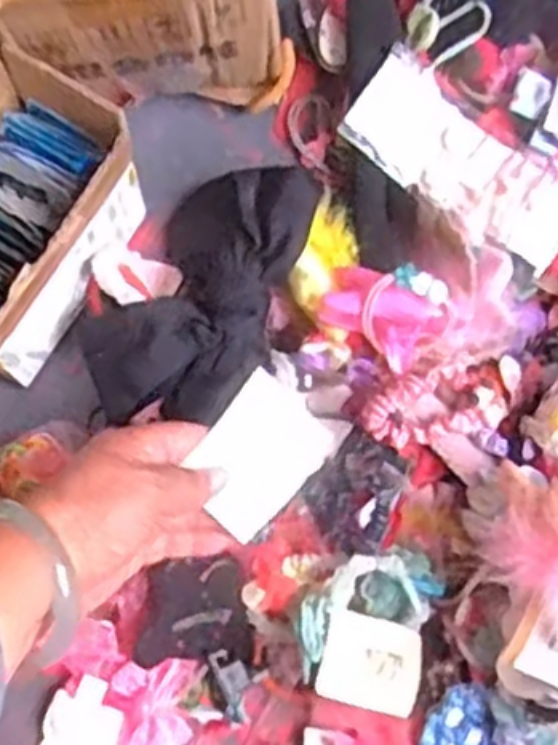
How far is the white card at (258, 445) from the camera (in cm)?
52.8
